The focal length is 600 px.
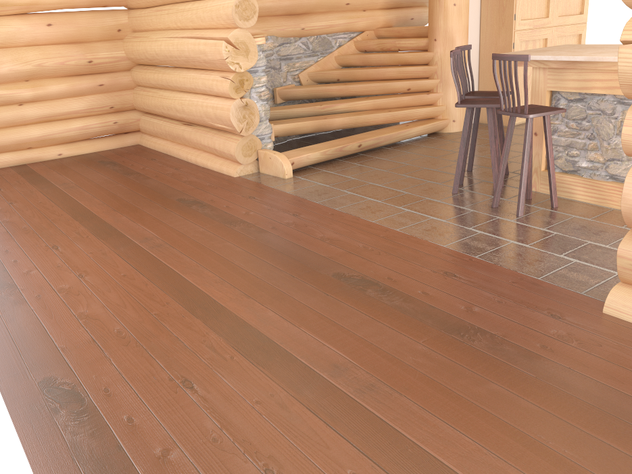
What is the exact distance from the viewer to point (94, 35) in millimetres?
8547

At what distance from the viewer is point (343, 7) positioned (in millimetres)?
8650

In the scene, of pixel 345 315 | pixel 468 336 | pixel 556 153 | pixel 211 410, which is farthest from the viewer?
pixel 556 153

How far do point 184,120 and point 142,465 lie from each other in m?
6.05

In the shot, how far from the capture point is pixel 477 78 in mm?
8938

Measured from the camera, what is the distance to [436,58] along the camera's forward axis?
27.3ft

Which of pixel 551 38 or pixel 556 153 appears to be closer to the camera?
pixel 556 153

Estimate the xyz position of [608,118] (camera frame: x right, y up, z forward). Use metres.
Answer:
(2.43, 0.98, 4.99)

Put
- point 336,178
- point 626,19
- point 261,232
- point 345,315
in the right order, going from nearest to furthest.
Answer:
point 345,315 < point 261,232 < point 336,178 < point 626,19

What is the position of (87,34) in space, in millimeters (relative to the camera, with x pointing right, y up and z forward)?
(-3248, 2873, 8488)

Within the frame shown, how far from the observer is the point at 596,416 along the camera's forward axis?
2608 millimetres

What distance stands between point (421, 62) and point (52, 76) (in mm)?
5205

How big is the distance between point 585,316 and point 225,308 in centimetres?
214

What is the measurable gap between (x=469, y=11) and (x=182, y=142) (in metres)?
4.44

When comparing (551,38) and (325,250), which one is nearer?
(325,250)

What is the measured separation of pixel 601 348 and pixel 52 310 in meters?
3.32

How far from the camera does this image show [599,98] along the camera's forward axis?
5.04 meters

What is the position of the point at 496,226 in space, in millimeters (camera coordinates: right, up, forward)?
(1464, 82, 4866)

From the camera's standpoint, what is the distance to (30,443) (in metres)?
2.68

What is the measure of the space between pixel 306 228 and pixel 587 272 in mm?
2231

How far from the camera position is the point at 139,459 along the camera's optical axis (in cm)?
253

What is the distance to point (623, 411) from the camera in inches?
103
